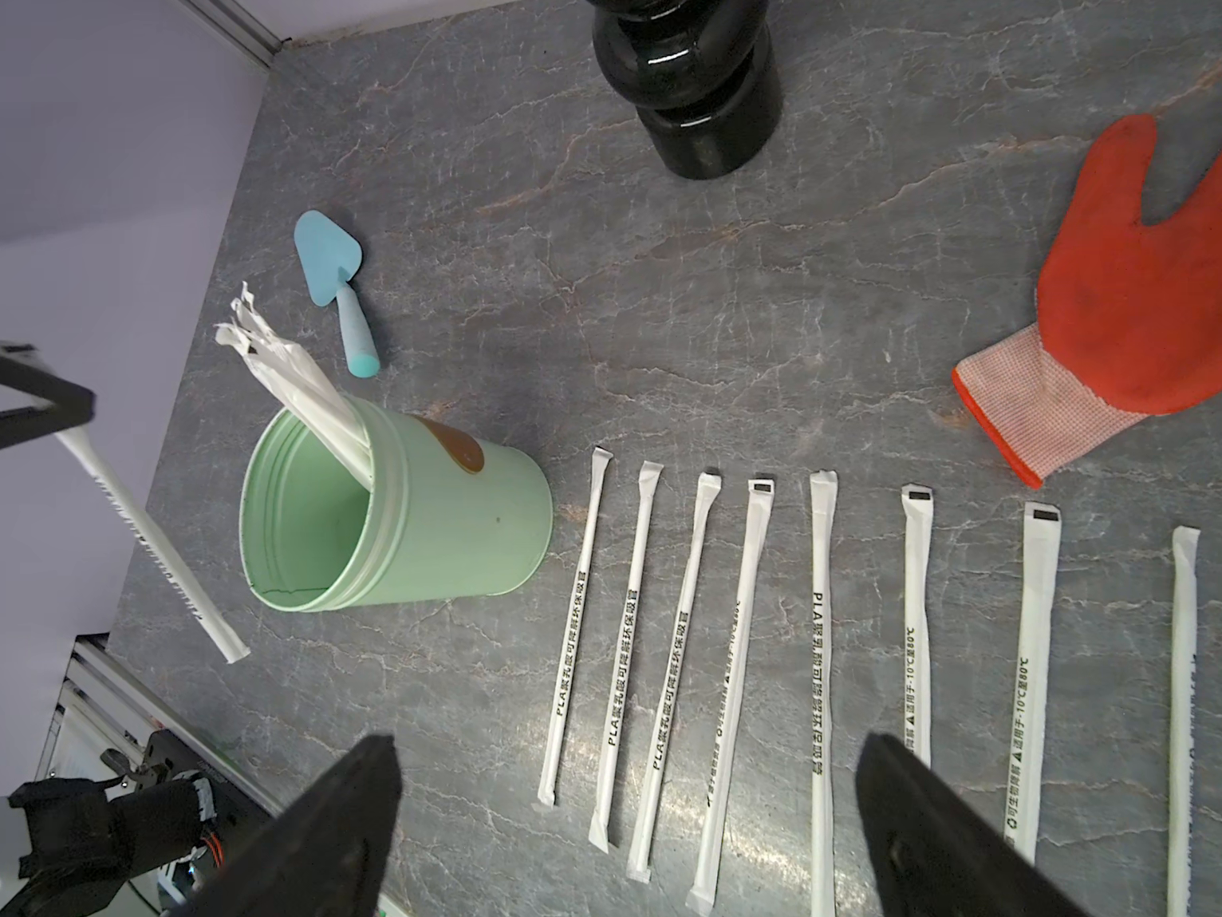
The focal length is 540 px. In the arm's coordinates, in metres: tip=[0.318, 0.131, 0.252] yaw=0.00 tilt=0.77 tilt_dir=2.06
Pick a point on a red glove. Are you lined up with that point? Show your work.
Red glove: at (1173, 304)
Where the gripper would land, going straight down: (792, 642)
Error right in the image ~ 0.180 m
Error up in the image ~ 0.151 m
Image right, in the arm's axes = (cos(yaw), sin(yaw)) = (cos(0.00), sin(0.00)) = (1.000, 0.000)
Image up, in the arm's axes = (-sin(yaw), cos(yaw)) = (0.000, 1.000)
Move = error right * image right + error up * image up = 0.180 * (1.000, 0.000) + 0.151 * (0.000, 1.000) = (0.180, 0.151) m
Target = tip + move = (0.318, 0.131) + (0.180, 0.151) = (0.498, 0.282) m
Distance to move = sqrt(0.180**2 + 0.151**2) = 0.235 m
Lined up (within 0.02 m)? 0.235 >= 0.02, so no
